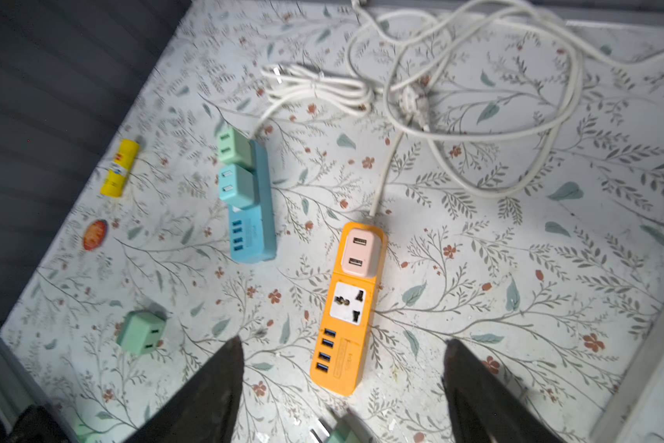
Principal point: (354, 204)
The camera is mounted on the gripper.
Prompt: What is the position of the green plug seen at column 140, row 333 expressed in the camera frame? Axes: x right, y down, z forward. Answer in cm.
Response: (-26.5, 15.9, 34.1)

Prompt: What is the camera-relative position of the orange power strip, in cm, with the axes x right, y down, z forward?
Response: (-0.6, 14.8, 26.3)

